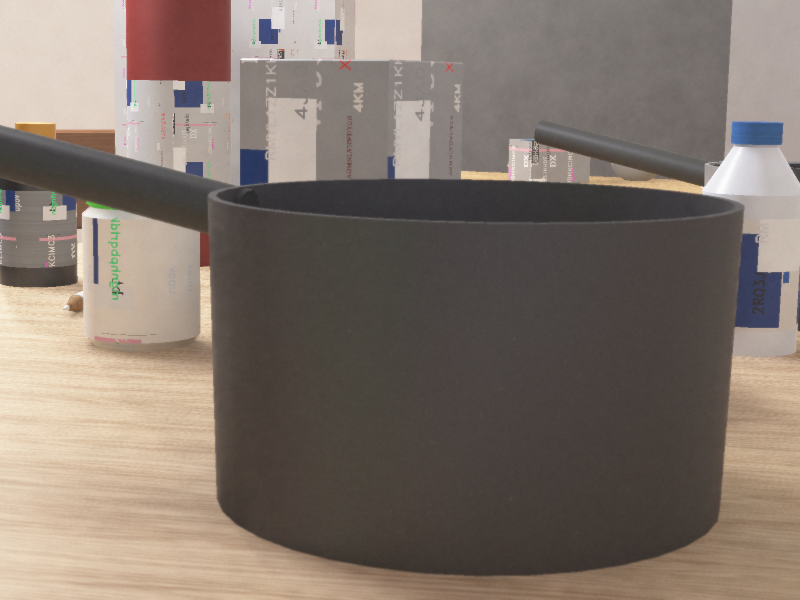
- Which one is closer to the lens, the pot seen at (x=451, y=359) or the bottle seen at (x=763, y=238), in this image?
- the pot
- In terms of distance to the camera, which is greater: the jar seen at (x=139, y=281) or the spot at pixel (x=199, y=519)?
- the jar seen at (x=139, y=281)
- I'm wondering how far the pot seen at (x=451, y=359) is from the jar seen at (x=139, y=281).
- 401 mm
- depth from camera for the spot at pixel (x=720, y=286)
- 487 mm
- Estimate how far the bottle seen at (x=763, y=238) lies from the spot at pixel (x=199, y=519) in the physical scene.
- 441 mm
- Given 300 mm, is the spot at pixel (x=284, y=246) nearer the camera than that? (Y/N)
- N
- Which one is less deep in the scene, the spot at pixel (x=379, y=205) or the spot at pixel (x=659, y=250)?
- the spot at pixel (x=659, y=250)
